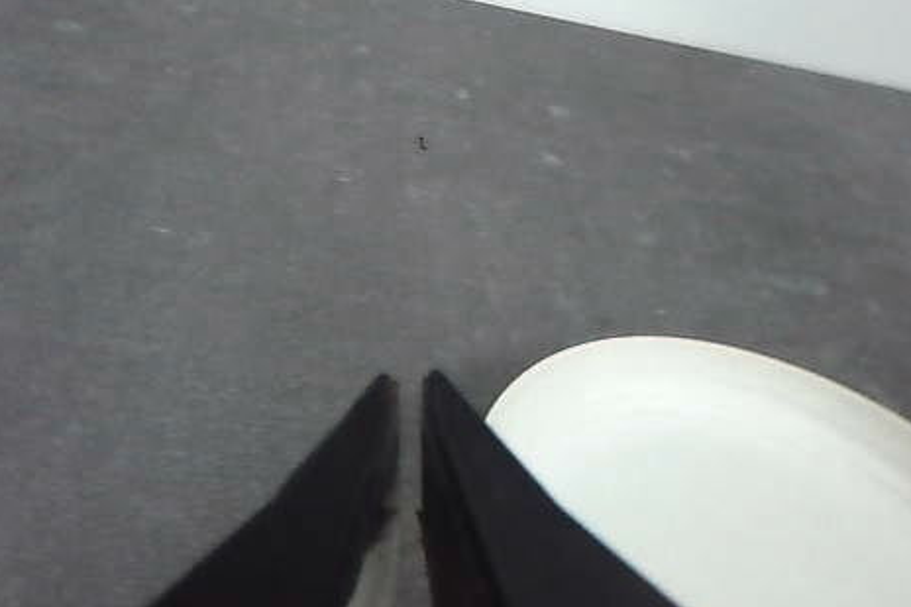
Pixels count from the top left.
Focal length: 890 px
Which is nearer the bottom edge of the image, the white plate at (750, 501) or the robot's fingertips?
The white plate at (750, 501).

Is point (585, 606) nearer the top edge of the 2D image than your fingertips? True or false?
False.

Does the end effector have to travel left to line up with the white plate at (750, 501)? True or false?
False.

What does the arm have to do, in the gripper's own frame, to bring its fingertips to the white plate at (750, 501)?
Right 4.5 in; down 5.4 in; forward 5.7 in.

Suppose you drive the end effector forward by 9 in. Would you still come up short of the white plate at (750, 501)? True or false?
False.

